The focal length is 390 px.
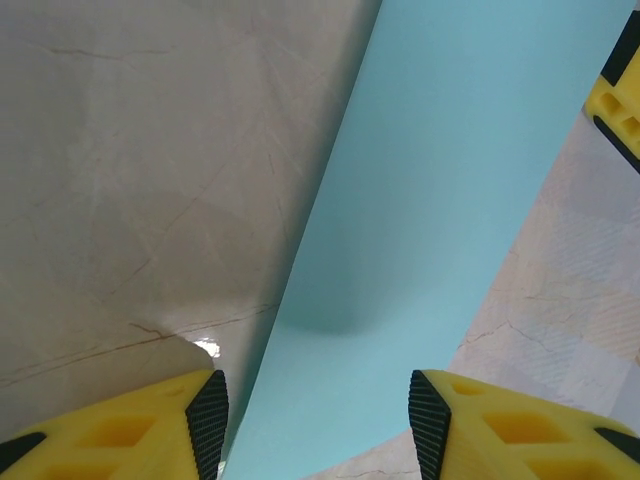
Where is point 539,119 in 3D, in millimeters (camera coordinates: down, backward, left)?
(-46, -147, -85)

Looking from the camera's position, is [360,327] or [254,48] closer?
[254,48]

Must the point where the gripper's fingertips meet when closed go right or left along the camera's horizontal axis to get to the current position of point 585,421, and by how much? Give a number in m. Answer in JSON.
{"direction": "right", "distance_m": 0.044}

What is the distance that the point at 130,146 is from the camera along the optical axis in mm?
67

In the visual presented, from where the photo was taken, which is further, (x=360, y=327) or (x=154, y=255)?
(x=360, y=327)

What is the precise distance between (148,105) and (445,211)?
0.311 feet

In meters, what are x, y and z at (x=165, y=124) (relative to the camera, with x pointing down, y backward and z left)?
(-0.021, -0.069, 0.026)

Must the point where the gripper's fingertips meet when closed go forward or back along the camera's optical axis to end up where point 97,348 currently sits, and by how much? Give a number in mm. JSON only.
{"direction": "back", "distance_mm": 19}

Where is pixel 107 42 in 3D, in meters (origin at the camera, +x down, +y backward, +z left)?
(-0.031, -0.061, 0.032)

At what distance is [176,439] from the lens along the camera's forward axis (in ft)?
0.205

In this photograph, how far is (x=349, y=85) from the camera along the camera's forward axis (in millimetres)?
91

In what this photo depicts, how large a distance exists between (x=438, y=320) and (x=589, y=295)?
18.6cm

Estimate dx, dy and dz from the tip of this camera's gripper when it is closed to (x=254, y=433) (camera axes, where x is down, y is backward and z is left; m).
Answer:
(0.017, -0.014, 0.017)

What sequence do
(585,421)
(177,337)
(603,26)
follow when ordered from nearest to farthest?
(585,421) < (177,337) < (603,26)

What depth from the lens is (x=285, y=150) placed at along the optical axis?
0.086 meters

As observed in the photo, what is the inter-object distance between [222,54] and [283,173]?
2.7 centimetres

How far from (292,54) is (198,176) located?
0.104 feet

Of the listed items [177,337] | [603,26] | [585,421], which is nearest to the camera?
[585,421]

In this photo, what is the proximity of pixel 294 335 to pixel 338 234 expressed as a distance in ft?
0.096

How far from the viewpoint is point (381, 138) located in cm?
10.1

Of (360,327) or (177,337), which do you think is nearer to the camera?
(177,337)

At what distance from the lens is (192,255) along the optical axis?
0.080 metres

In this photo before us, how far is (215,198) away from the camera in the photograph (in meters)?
0.080

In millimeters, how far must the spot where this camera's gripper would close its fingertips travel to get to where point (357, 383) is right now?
39

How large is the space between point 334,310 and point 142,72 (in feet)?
0.244

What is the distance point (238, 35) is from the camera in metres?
0.072

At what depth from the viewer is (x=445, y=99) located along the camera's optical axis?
0.111 meters
